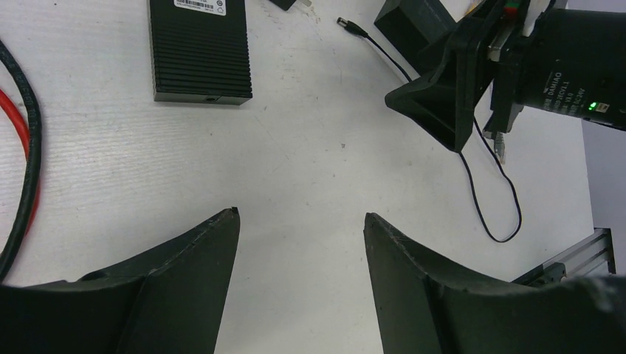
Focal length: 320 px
The switch @ 200,48 appears at a camera distance of 22.3 centimetres.
Relative to the camera, the spot at pixel 27,68 sits at a depth of 19.4 centimetres.
Between the spot at pixel 496,243 and the spot at pixel 421,279, the object deeper in the scene is the spot at pixel 496,243.
As for the spot at pixel 91,337 and the spot at pixel 128,217, the farther away is the spot at pixel 128,217.
The distance between the lens and the spot at pixel 210,20 is 22.7 centimetres.
